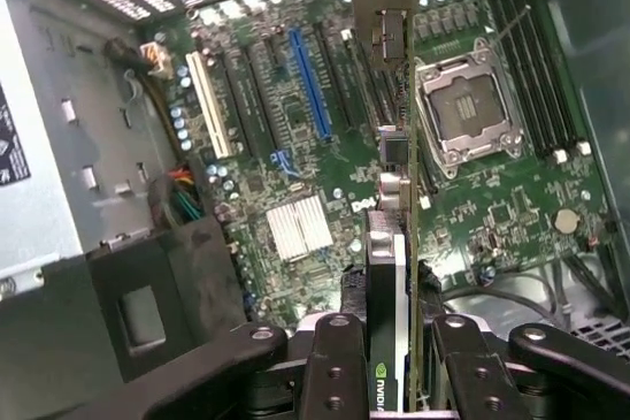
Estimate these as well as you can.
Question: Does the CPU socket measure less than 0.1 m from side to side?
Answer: Yes

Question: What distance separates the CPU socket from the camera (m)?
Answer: 0.376

